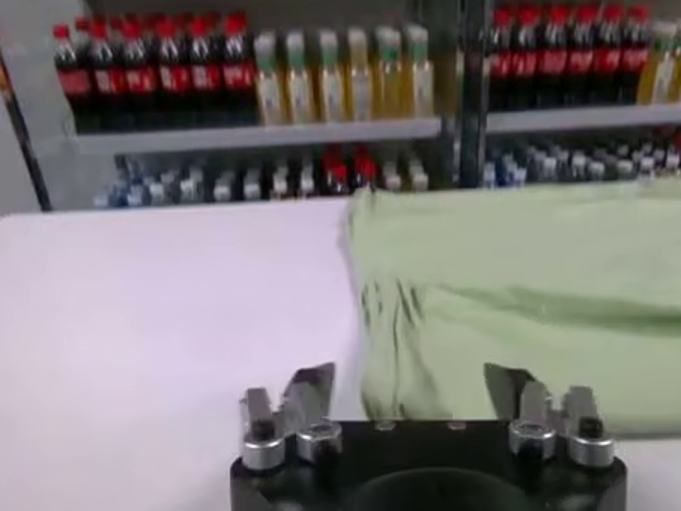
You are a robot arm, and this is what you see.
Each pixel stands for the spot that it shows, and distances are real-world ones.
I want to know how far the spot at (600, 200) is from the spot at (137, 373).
About 45.0 centimeters, straight-line.
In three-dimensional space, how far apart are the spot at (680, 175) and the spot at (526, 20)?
approx 60.6 centimeters
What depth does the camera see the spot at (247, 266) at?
The camera is 41.6 centimeters from the spot at (247, 266).
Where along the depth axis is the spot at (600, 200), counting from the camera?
It's about 49.2 centimeters away.
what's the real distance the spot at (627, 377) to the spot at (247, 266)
Approximately 28.7 centimeters.
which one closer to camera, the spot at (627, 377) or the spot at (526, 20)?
That's the spot at (627, 377).
